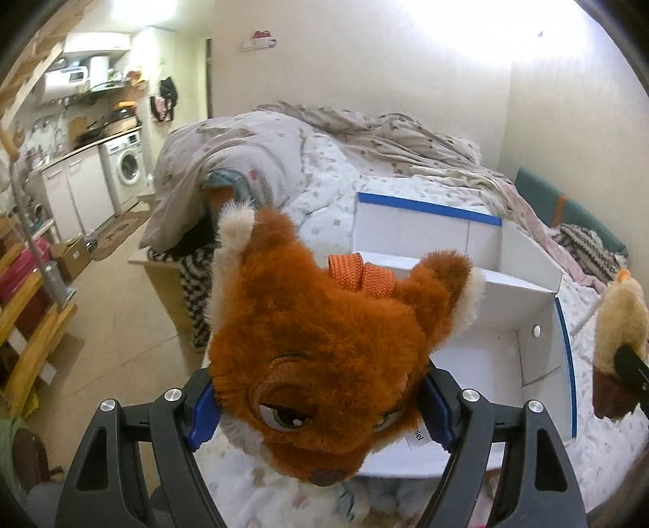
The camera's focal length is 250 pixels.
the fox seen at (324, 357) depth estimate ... 7.2 centimeters
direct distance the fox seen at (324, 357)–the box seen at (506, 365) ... 42.1 centimeters
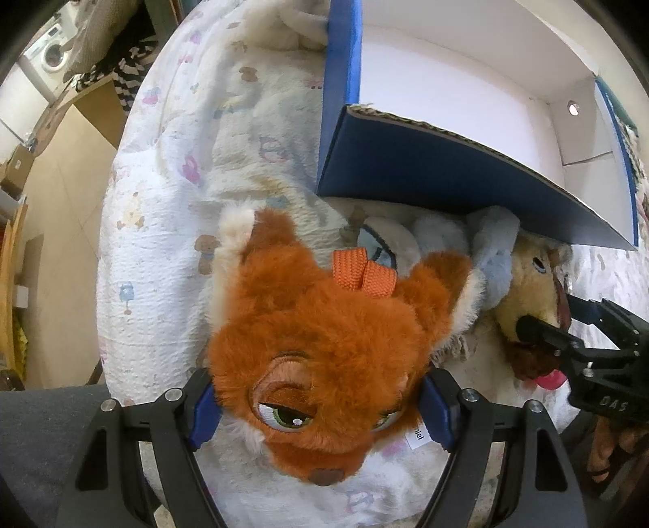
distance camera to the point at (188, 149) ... 15.6 centimeters
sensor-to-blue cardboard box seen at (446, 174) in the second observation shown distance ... 9.9 centimeters
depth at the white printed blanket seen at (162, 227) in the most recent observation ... 13.3 centimeters
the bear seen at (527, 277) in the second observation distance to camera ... 12.1 centimeters
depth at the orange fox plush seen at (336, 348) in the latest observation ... 7.1 centimeters
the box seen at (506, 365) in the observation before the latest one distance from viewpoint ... 32.1 centimeters
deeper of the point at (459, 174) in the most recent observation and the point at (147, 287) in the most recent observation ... the point at (147, 287) in the most recent observation
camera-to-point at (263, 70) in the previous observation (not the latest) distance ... 117.3 centimeters
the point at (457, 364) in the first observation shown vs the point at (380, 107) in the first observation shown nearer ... the point at (457, 364) in the first observation shown
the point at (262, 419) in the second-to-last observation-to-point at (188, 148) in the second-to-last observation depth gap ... 52.3 centimeters
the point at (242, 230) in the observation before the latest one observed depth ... 8.1 centimeters
